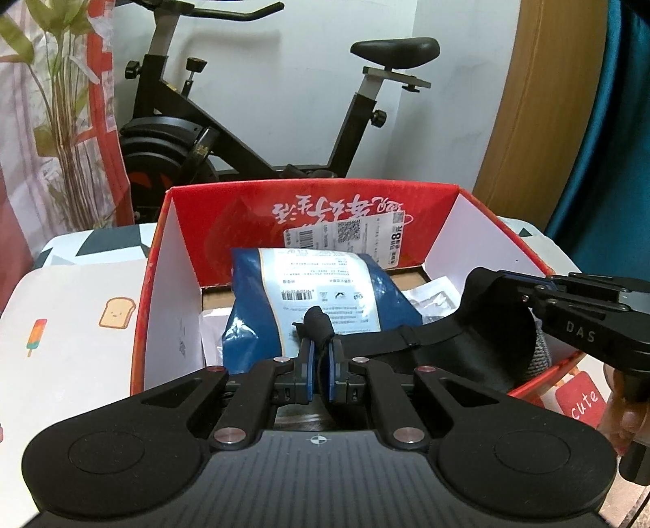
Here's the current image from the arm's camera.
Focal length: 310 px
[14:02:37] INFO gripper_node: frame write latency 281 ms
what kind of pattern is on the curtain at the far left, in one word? floral
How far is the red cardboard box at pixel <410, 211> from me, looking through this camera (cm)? 31.1
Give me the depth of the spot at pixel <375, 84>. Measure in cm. 71.0
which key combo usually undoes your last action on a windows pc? ctrl + z
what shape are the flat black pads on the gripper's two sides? they're round, like discs.
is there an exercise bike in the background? yes, there's a black exercise bike against the wall.
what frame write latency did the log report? 281 ms
